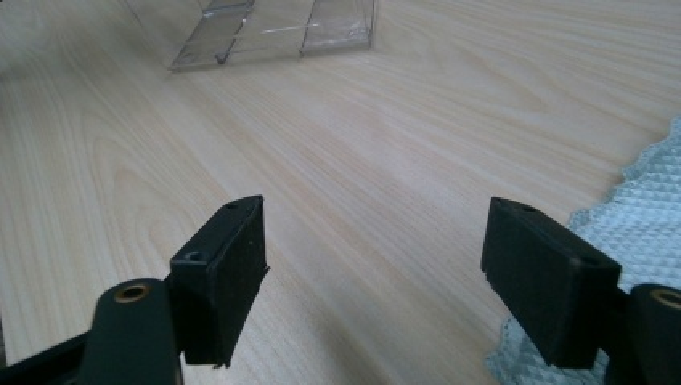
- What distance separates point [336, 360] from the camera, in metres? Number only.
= 0.114
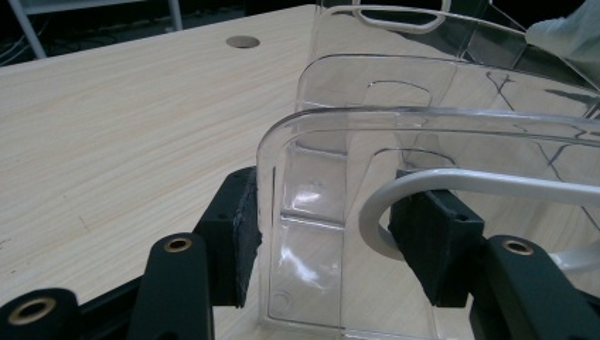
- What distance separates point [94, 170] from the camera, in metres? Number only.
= 0.244
